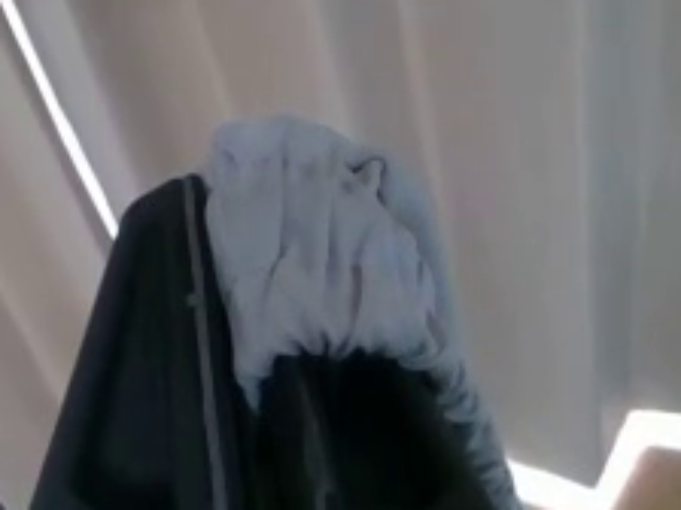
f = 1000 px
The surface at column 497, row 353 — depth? 42 in
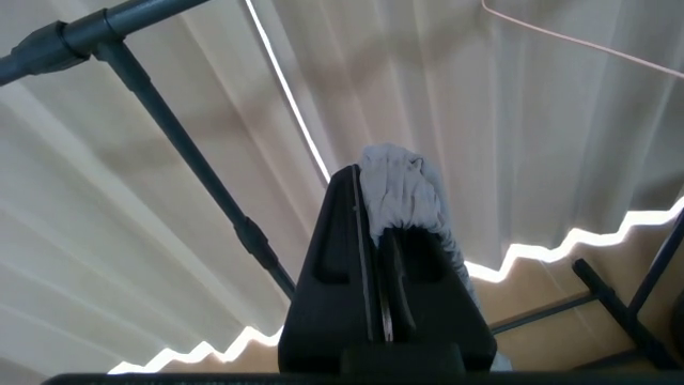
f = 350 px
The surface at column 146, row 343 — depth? 47 in
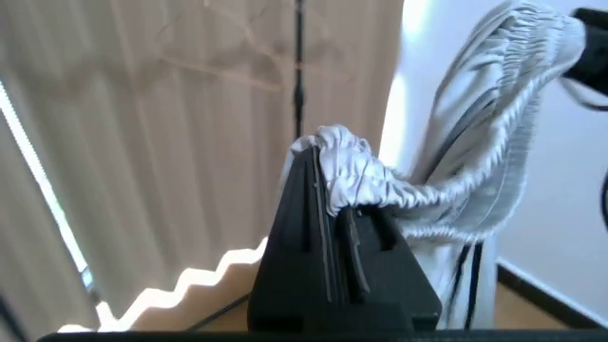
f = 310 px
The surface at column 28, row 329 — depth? 37 in
